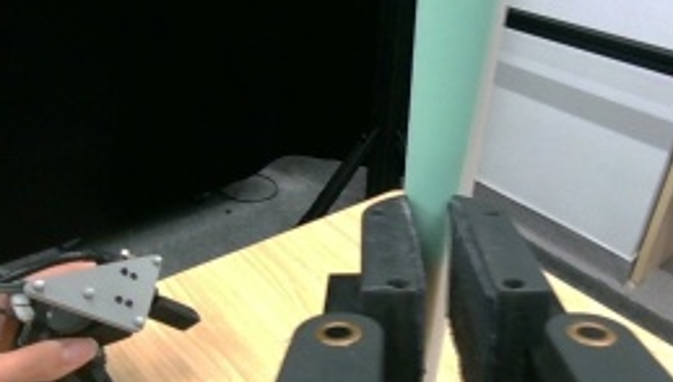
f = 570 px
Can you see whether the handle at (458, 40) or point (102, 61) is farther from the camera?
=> point (102, 61)
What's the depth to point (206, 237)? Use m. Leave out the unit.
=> 1.77
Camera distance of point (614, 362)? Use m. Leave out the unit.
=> 0.06
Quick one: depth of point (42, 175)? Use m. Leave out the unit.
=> 1.50
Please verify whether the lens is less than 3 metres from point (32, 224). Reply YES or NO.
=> YES
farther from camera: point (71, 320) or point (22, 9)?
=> point (22, 9)
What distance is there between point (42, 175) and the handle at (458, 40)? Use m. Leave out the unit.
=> 1.60
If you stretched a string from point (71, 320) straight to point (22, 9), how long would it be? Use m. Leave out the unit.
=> 1.19
